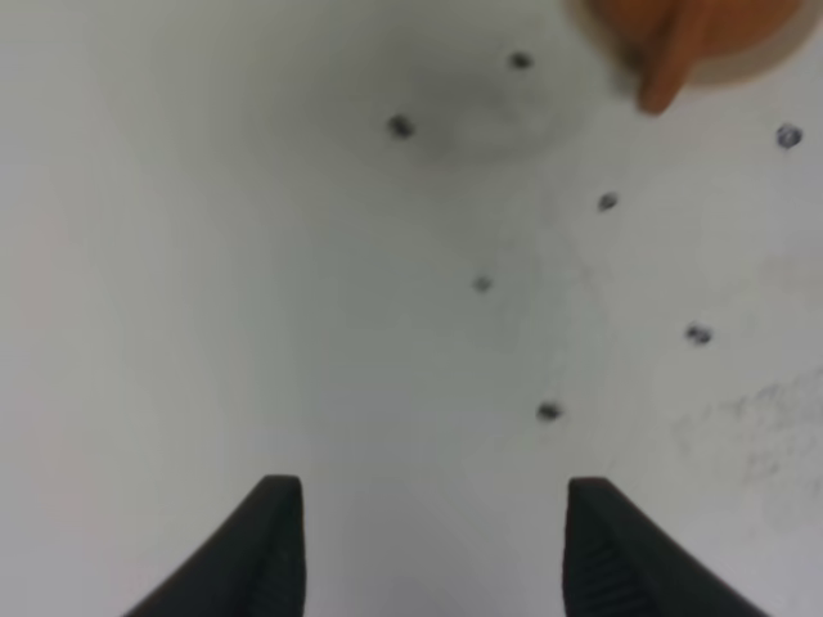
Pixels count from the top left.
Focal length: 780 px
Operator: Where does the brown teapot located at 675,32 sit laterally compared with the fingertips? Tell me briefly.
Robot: Should be 9.4 centimetres right.
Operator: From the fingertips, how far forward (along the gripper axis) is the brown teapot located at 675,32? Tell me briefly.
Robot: 20.8 centimetres or so.
